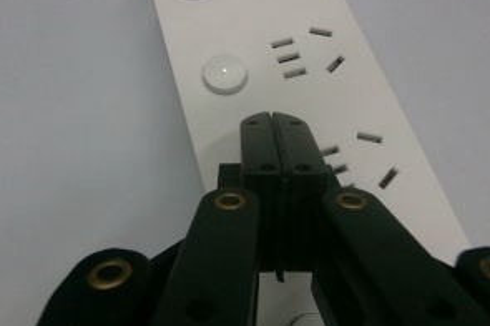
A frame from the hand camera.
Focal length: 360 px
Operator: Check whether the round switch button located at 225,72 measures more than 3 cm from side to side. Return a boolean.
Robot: False
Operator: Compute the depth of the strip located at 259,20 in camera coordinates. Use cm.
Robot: 13.0 cm, roughly.
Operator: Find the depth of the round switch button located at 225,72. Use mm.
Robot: 121 mm from the camera.
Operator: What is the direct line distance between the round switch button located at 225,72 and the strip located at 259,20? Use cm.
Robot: 2.6 cm
